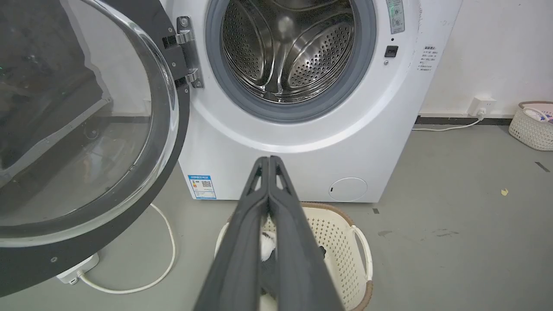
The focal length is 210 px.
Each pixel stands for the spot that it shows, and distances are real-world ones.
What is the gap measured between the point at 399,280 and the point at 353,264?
19.3 centimetres

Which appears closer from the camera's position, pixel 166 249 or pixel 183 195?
pixel 166 249

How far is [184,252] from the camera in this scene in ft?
1.931

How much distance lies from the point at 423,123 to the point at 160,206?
4.162 ft

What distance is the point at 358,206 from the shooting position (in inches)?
28.10

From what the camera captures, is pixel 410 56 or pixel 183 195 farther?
pixel 183 195

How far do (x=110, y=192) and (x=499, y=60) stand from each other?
4.815 ft

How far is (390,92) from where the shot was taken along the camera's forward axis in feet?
1.514

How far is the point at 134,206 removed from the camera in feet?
1.248

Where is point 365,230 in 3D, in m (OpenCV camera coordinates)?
(0.276, 0.211, 0.643)

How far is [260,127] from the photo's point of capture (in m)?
0.531

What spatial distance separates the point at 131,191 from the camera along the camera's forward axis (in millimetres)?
322

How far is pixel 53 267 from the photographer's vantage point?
0.288 m

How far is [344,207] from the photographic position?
706 mm

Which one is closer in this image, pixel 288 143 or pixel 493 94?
pixel 288 143

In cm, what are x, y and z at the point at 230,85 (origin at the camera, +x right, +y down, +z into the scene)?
(-10.4, -17.5, 47.1)

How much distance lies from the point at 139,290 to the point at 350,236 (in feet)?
1.770
